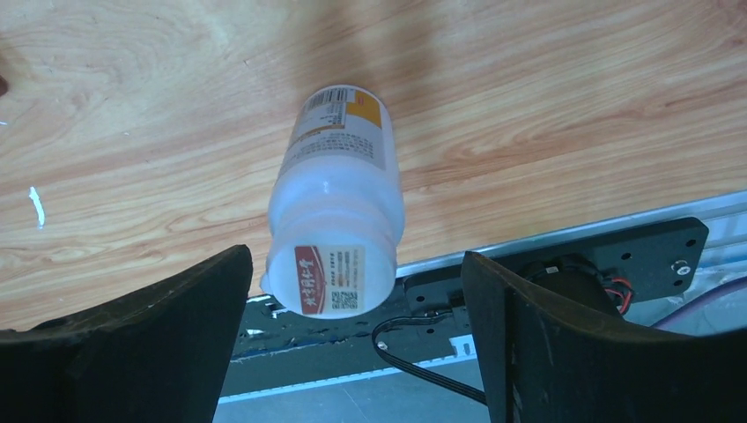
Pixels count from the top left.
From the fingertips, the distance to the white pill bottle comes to 1.7 in.
